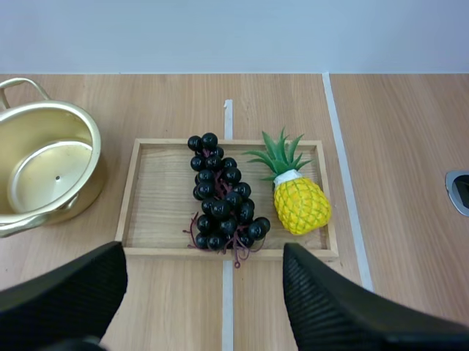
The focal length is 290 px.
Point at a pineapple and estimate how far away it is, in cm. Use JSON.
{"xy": [303, 208], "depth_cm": 31.0}
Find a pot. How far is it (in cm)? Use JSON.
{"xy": [53, 172], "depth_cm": 39.4}
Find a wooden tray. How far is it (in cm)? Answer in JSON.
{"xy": [160, 206], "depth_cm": 37.0}
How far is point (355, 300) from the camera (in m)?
0.067
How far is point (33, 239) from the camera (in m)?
0.359
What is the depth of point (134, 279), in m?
0.338
